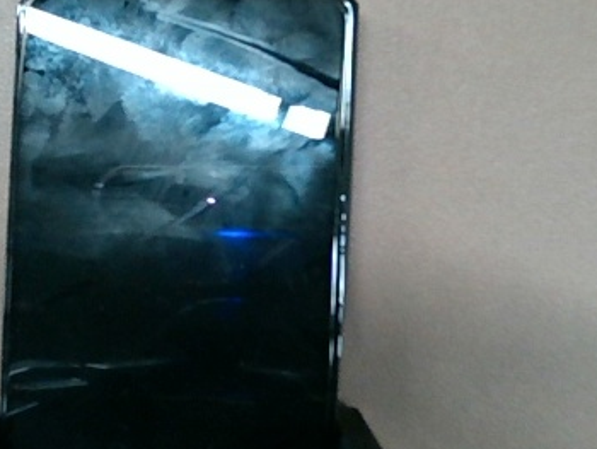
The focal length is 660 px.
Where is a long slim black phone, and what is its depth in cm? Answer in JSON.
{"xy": [181, 128], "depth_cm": 13.7}
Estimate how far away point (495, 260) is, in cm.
14.7
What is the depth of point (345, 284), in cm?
14.8
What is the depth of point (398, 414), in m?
0.149
